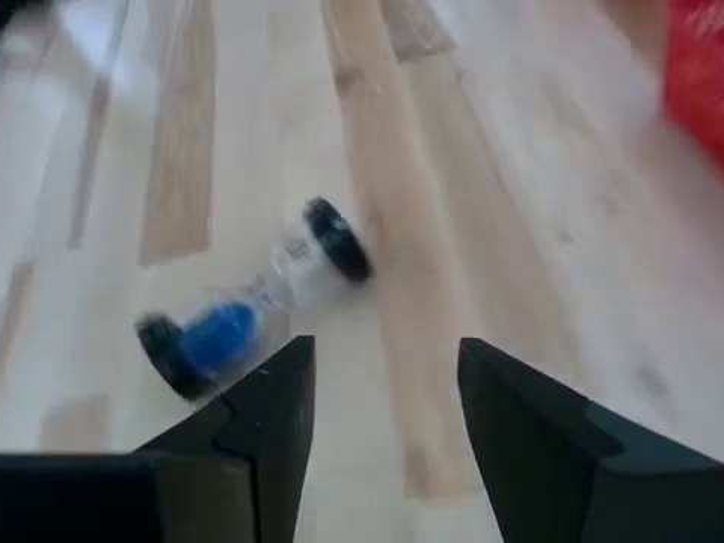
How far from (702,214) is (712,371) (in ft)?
0.25

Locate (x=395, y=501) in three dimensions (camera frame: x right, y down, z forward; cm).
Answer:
(1.3, 9.0, 19.1)

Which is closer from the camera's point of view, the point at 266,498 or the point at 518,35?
the point at 266,498

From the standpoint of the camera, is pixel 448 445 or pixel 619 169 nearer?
pixel 448 445

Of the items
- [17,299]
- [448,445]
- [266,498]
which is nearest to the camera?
[266,498]

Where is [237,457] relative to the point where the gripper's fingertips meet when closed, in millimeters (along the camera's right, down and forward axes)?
(-21, 3, -53)

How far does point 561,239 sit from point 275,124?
0.629ft

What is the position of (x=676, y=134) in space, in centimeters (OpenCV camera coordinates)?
(16.0, -6.9, 25.4)

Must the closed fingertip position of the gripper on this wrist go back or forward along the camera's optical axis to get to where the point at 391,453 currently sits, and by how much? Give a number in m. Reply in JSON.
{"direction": "forward", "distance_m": 0.091}

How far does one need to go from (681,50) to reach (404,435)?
211mm

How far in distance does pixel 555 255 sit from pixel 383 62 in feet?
0.60

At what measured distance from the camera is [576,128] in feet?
0.88

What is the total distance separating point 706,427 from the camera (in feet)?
0.60

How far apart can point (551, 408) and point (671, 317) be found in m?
0.17

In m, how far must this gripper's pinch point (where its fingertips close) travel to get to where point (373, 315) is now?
0.12

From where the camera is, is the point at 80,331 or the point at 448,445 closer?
the point at 448,445

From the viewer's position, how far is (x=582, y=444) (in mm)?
62

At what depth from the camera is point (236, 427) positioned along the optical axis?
64 mm

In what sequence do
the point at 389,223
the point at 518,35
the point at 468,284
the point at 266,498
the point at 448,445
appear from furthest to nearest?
1. the point at 518,35
2. the point at 389,223
3. the point at 468,284
4. the point at 448,445
5. the point at 266,498

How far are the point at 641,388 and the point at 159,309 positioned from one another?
231 mm

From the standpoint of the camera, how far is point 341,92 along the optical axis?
323mm

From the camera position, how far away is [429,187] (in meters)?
0.27

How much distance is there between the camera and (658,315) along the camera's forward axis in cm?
20.9

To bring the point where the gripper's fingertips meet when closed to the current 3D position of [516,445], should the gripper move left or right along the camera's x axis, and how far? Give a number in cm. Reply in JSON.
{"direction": "right", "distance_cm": 1.9}

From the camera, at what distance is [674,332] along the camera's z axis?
20.4 cm

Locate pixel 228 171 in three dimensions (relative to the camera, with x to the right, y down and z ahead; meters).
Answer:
(-0.085, -0.064, 0.306)

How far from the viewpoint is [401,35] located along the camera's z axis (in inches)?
13.46
